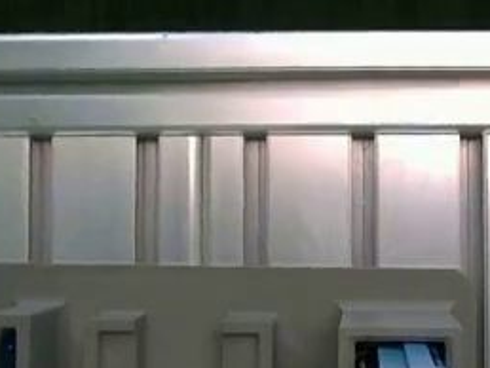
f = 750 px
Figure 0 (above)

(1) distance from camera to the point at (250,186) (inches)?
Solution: 11.0 inches
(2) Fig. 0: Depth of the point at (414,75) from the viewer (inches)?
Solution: 10.7 inches
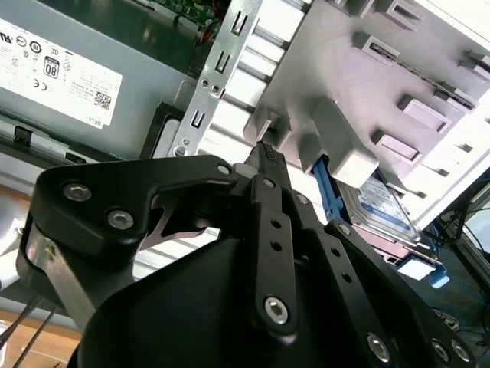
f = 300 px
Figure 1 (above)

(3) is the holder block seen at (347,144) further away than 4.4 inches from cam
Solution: yes
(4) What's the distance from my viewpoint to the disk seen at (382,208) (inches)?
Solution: 11.7 inches
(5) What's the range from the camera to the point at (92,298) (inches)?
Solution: 2.6 inches
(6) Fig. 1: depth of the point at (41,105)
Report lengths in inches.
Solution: 7.9 inches
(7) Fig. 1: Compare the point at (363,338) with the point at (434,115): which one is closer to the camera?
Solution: the point at (363,338)
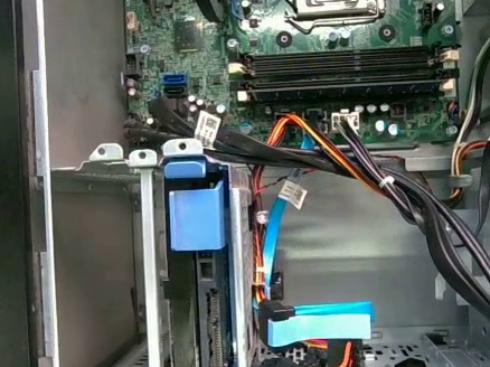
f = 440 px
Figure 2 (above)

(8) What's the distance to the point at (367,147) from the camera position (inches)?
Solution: 12.7 inches
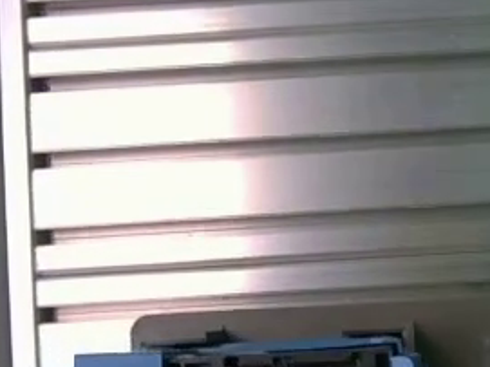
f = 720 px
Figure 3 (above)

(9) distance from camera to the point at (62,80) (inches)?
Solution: 15.9 inches
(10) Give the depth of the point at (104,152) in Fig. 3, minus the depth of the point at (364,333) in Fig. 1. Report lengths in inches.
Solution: 12.9 inches
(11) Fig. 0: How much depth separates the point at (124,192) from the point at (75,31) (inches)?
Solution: 33.1 inches
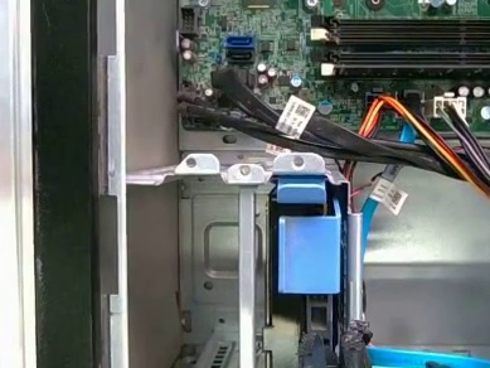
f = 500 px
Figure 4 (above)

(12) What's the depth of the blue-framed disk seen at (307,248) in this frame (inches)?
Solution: 6.6 inches
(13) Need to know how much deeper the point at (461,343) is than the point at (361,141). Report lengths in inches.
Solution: 3.3 inches
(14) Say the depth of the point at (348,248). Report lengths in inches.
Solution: 7.0 inches
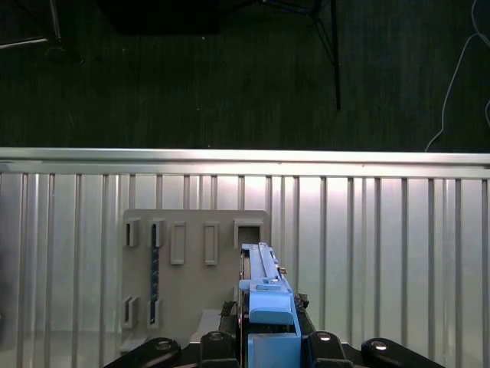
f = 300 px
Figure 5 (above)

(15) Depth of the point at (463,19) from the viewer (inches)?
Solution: 49.6 inches
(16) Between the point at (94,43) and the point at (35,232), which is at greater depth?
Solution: the point at (94,43)
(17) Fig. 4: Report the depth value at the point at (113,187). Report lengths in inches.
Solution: 6.5 inches
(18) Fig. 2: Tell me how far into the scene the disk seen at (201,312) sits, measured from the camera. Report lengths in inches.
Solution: 7.6 inches
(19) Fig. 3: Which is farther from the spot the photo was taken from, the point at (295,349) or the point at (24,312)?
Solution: the point at (24,312)
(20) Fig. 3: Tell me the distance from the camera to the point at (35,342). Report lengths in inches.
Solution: 15.1 inches
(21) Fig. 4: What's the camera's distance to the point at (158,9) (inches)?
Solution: 10.5 inches
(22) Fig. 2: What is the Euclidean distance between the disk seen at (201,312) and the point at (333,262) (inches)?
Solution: 6.6 inches
